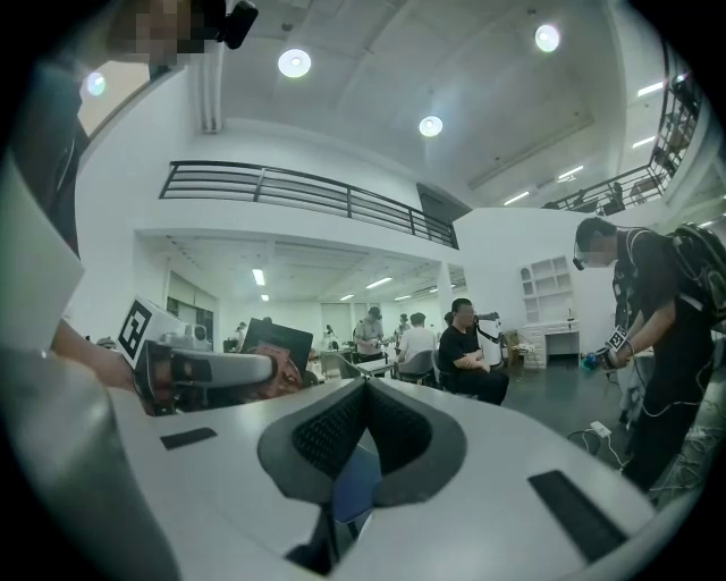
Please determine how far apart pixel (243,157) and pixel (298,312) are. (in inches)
Estimated: 222.4 inches.
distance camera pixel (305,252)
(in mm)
The camera is 3455 millimetres from pixel (305,252).
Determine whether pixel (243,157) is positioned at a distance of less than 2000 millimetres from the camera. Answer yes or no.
No.
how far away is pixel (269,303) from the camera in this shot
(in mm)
Estimated at 6372 millimetres.
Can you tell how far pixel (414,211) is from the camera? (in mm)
Pixel (414,211) sits about 4176 millimetres away.
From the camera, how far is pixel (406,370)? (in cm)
About 201.3 centimetres from the camera.
